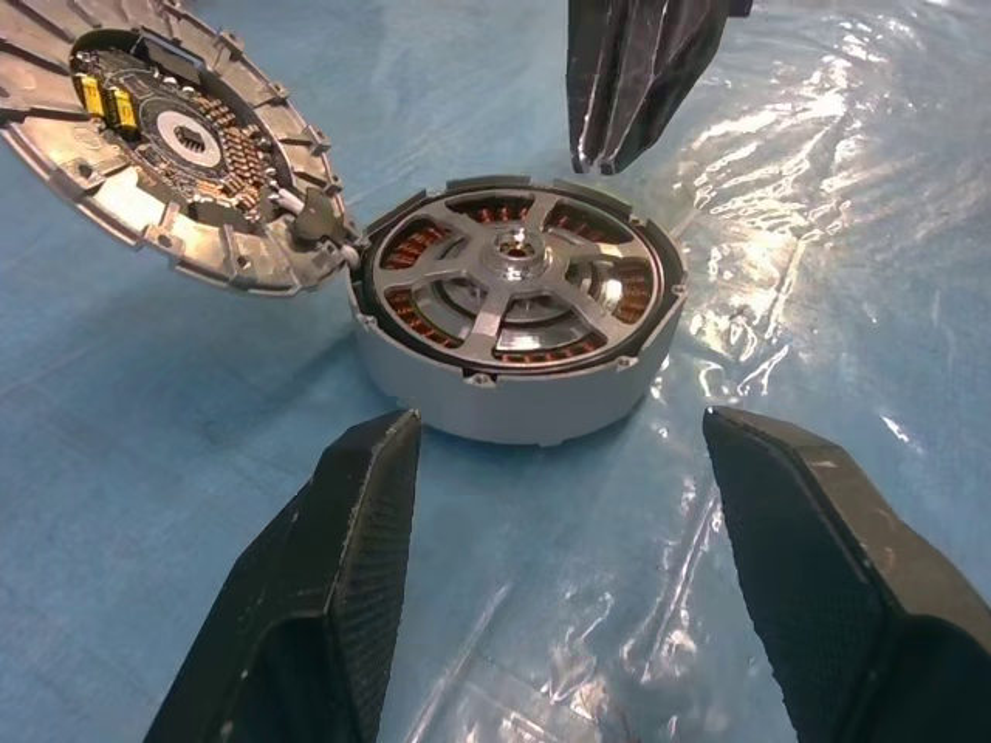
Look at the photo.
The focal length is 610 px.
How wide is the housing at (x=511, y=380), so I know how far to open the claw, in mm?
87
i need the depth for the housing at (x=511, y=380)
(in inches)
5.4
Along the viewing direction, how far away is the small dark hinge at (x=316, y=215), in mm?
161
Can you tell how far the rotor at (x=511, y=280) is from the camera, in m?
0.161
